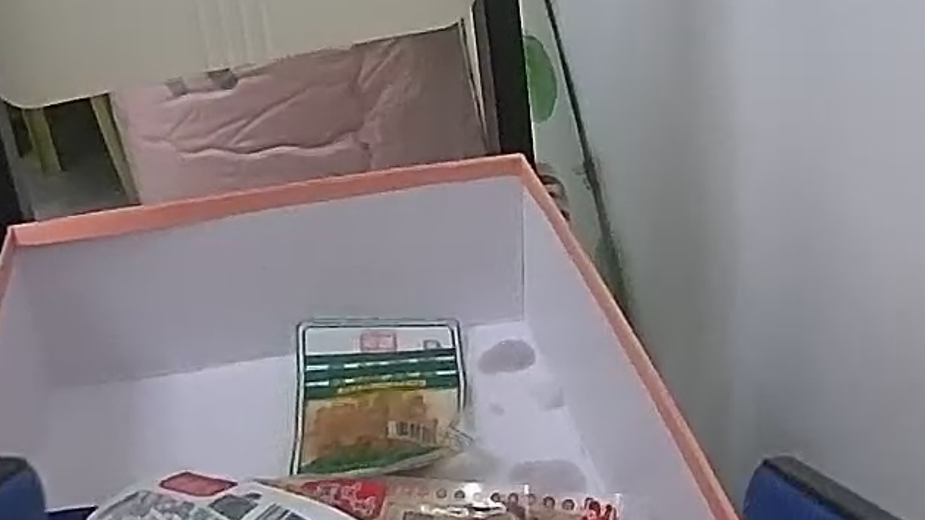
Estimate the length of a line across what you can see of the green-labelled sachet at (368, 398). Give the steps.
Actual span ≈ 9.1 cm
Endpoints: (295, 398), (467, 398)
Span in pixels = 467 - 295 = 172 px
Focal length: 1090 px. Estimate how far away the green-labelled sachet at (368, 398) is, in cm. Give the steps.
Depth = focal length × actual span / span in pixels = 1090 × 9.1 / 172 = 57.7 cm
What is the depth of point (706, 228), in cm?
85.6
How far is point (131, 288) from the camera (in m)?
0.583
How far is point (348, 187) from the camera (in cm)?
59.8
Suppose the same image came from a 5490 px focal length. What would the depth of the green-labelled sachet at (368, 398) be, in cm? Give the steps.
Depth = focal length × actual span / span in pixels = 5490 × 9.1 / 172 = 290.5 cm
